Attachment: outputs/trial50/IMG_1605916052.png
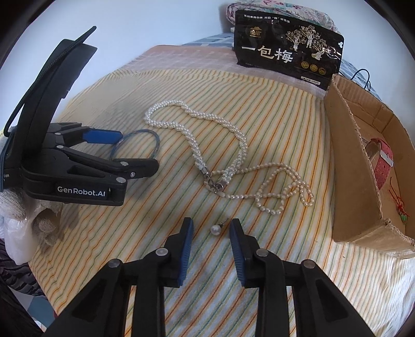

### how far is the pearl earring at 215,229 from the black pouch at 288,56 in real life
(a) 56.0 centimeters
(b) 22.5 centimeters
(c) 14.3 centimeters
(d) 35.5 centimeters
d

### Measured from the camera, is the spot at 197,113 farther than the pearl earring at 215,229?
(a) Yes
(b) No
a

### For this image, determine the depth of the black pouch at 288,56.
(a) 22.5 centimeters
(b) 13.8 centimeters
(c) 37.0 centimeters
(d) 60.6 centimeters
a

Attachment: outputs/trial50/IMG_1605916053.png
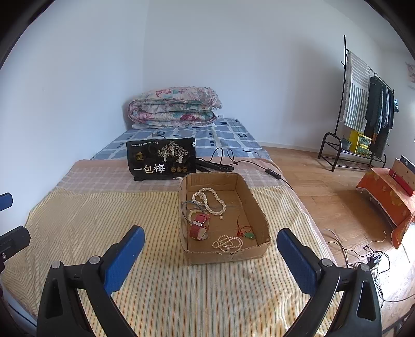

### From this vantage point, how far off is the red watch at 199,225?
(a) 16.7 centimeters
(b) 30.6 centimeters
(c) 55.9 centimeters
b

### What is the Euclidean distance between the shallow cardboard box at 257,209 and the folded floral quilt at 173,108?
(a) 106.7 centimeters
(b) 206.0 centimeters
a

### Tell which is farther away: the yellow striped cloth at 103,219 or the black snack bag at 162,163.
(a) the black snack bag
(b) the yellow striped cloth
a

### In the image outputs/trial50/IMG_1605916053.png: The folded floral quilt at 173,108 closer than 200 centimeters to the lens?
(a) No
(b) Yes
b

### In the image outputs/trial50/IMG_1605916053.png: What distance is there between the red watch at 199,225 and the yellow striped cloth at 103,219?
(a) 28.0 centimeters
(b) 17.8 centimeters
a

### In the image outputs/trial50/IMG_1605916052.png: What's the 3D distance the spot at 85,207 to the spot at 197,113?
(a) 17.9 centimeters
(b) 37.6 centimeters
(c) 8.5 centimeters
a

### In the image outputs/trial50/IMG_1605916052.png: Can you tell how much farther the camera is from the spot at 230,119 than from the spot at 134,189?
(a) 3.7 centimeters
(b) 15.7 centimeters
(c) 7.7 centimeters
a

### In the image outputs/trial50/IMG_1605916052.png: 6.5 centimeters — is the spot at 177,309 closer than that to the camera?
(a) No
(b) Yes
a

